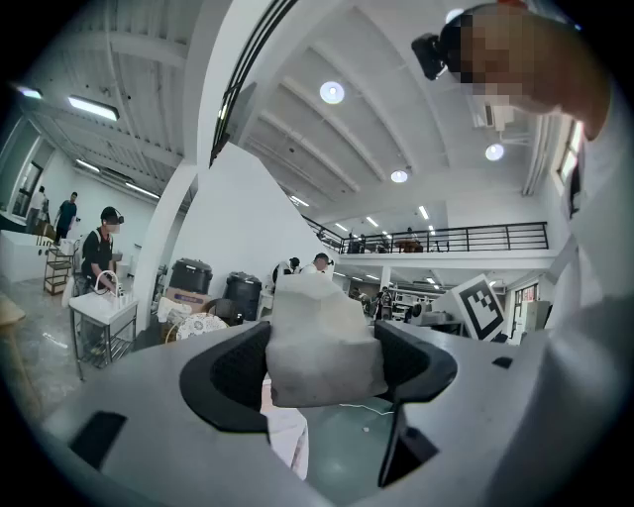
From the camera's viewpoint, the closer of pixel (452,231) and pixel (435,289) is pixel (452,231).
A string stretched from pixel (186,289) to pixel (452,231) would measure 22.8ft.
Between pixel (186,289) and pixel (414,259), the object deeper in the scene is pixel (414,259).
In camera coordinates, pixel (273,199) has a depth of 10.8ft.
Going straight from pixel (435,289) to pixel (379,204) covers 16.2ft.
